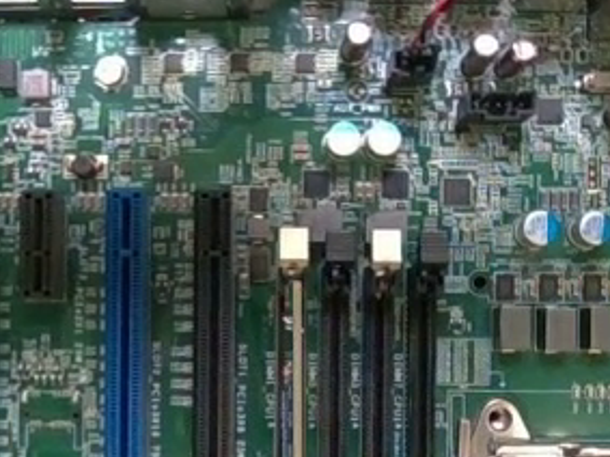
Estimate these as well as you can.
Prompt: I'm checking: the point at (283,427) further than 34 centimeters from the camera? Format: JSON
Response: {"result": false}

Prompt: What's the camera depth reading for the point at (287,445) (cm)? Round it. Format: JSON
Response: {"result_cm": 20}

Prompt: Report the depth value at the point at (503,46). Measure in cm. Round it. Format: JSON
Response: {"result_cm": 21}

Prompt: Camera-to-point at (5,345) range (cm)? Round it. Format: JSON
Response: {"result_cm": 20}

